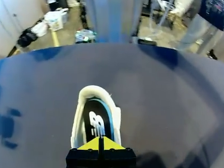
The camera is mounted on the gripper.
distance to point [46, 100] minus distance to the dark insole seen at [95, 122] (inches)	4.0
point [63, 59] vs point [179, 139] nearer camera	point [179, 139]
straight-line distance point [179, 139] to the dark insole seen at [95, 122] (inches)	8.8
estimated depth of point [12, 89] (inches)	11.6
point [194, 74] distance from viewpoint (inches)	12.9
